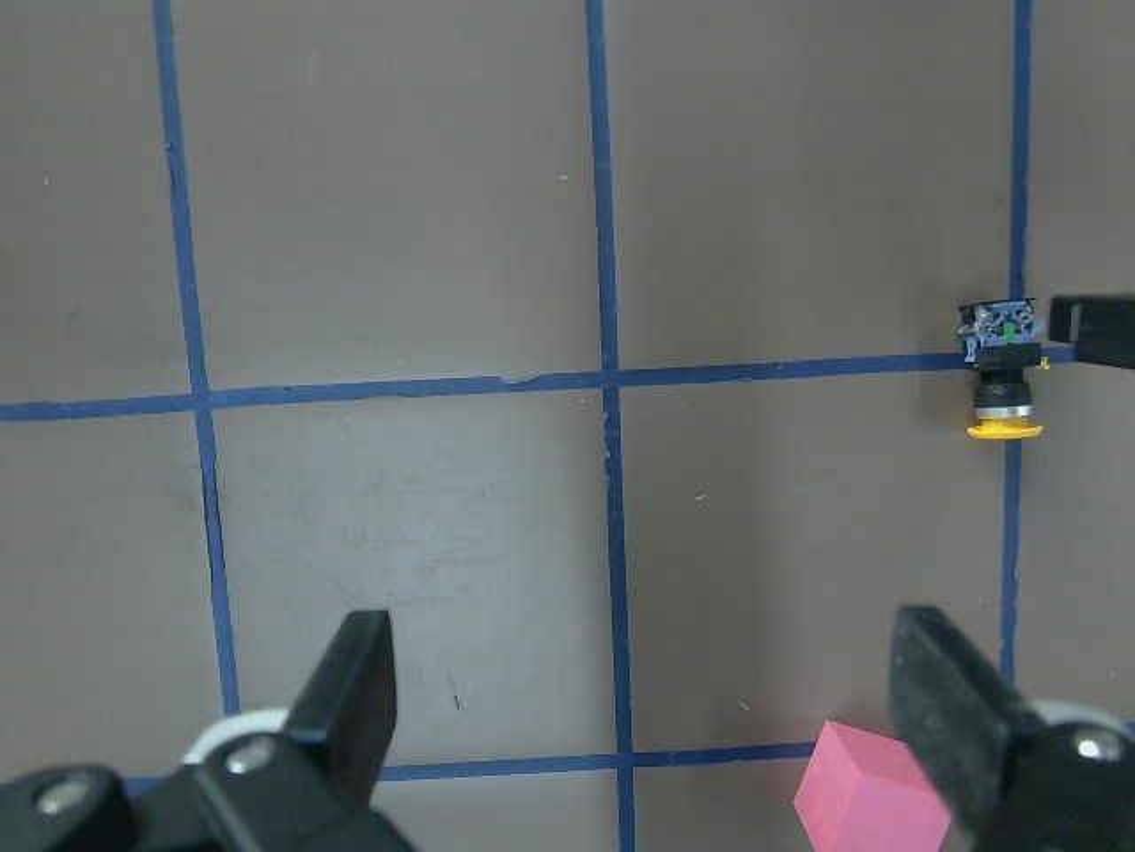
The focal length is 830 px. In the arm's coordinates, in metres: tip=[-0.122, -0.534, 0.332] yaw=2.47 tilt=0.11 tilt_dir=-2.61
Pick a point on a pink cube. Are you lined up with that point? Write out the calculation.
Pink cube: pixel (864, 797)
Where the gripper would land: (594, 430)
Error right in the image: about 0.144 m
Error up in the image: about -0.197 m
Image right, in the arm's axes = (cos(yaw), sin(yaw)) = (cos(2.47), sin(2.47)) = (-0.783, 0.622)
Image up, in the arm's axes = (-sin(yaw), cos(yaw)) = (-0.622, -0.783)
Move = error right * image right + error up * image up = 0.144 * (-0.783, 0.622) + (-0.197) * (-0.622, -0.783) = (0.010, 0.244) m
Goal = tip + move = (-0.122, -0.534) + (0.010, 0.244) = (-0.112, -0.290) m
Distance to move = sqrt(0.010^2 + 0.244^2) = 0.244 m
Lined up (within 0.02 m)? 0.244 >= 0.02, so no
